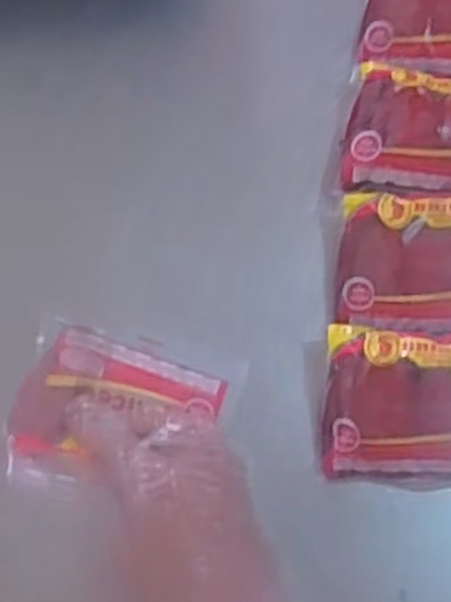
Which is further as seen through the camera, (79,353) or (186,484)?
(79,353)

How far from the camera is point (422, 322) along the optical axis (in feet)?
1.973

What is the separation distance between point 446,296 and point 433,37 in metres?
0.200

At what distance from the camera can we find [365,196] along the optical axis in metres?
0.610

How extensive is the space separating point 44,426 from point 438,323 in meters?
0.279

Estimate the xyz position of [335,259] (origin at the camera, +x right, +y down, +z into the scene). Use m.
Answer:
(0.078, -0.030, 0.622)

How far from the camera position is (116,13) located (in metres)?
0.709

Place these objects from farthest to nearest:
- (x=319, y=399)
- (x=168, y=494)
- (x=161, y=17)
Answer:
1. (x=161, y=17)
2. (x=319, y=399)
3. (x=168, y=494)

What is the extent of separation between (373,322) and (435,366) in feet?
0.193

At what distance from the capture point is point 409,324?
0.605 m

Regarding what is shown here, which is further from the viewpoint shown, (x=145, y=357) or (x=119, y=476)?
(x=145, y=357)

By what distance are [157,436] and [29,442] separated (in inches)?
3.96

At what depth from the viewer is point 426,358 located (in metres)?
0.570

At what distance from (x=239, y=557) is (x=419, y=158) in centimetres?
29.6

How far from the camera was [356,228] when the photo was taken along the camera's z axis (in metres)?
0.608

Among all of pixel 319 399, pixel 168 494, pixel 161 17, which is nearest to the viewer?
pixel 168 494

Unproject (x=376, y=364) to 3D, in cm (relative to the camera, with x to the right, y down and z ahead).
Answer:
(9.9, 4.2, 57.5)

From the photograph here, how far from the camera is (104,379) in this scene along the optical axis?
2.042ft

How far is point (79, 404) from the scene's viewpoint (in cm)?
60.5

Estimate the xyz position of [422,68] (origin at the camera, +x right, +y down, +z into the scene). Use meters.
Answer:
(0.148, -0.174, 0.651)

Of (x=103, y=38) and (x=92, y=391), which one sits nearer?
(x=92, y=391)

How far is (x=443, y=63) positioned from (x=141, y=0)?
24.7 centimetres

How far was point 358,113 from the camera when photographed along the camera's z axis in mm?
633
